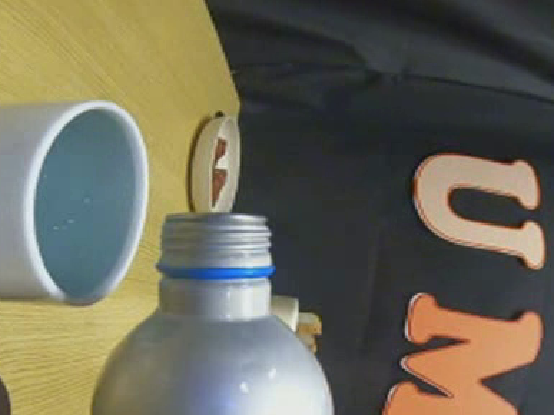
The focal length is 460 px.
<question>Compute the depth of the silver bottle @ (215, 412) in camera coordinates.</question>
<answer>Maybe 8.8 cm.</answer>
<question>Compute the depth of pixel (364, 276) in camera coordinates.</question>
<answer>Maybe 72.2 cm.</answer>
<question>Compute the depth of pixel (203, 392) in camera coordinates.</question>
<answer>Maybe 9.0 cm.</answer>
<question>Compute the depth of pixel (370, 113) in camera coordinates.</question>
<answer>Maybe 79.8 cm.</answer>
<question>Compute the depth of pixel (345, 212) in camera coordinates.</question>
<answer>Maybe 74.7 cm.</answer>
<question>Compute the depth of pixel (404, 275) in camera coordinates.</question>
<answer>Maybe 73.0 cm.</answer>
